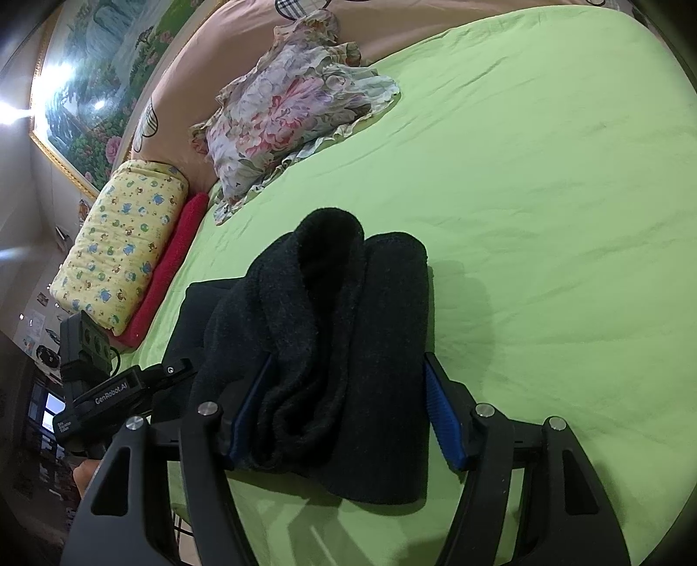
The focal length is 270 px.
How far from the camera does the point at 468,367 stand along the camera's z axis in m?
0.10

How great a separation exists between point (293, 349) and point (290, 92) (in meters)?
0.43

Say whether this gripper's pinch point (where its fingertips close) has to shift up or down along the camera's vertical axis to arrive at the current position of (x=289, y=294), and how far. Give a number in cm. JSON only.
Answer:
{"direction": "up", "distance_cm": 3.3}

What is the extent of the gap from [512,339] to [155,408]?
0.20 metres

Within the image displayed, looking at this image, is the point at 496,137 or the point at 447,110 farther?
the point at 447,110

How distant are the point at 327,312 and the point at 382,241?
0.143 ft

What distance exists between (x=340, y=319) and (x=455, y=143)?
7.08 inches

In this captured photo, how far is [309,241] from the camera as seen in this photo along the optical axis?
12.6 cm

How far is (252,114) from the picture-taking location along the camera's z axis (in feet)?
1.27

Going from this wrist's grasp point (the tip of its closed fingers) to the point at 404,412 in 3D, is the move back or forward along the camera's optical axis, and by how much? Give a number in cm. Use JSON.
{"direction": "back", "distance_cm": 3.8}

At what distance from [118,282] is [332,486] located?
0.66m

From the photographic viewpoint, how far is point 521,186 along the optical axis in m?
0.12

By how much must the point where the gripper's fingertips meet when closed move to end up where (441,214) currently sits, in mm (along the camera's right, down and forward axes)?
(60, -82, 29)

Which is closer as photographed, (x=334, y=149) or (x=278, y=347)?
(x=278, y=347)

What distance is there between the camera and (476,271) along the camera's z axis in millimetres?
121

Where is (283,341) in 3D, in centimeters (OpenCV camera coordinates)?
(-2.7, 2.4, 11.3)

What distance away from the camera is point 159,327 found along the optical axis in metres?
0.45

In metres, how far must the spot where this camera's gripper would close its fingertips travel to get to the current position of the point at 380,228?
0.11

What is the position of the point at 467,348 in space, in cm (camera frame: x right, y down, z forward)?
(5.2, 2.7, 10.4)

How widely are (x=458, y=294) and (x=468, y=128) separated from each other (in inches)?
6.42

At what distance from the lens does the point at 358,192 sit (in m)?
0.25

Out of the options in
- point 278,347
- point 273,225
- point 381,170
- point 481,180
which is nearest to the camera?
point 278,347

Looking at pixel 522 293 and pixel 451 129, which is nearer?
pixel 522 293

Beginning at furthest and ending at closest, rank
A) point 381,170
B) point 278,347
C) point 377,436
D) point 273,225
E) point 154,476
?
point 273,225 → point 381,170 → point 278,347 → point 377,436 → point 154,476

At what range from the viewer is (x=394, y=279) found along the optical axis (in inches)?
4.58

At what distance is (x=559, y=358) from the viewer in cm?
7.4

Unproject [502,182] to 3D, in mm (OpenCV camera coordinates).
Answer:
(97, -65, 136)
